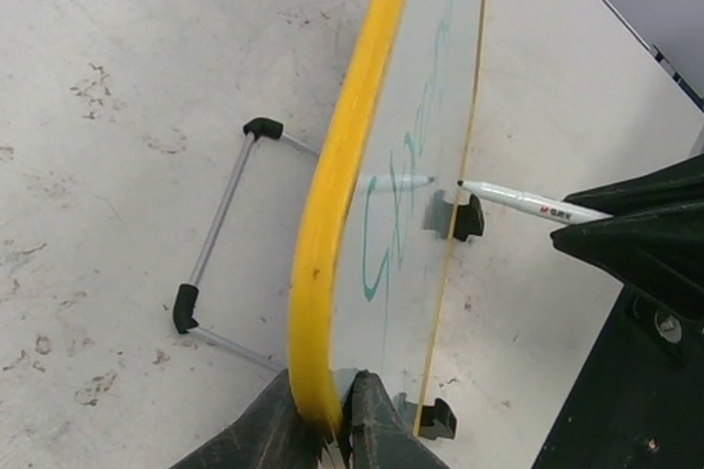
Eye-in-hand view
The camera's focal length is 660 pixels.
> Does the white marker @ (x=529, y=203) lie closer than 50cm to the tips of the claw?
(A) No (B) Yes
(B) Yes
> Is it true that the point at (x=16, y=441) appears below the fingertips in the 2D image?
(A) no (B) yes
(B) yes
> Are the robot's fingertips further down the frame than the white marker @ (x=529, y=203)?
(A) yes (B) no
(A) yes
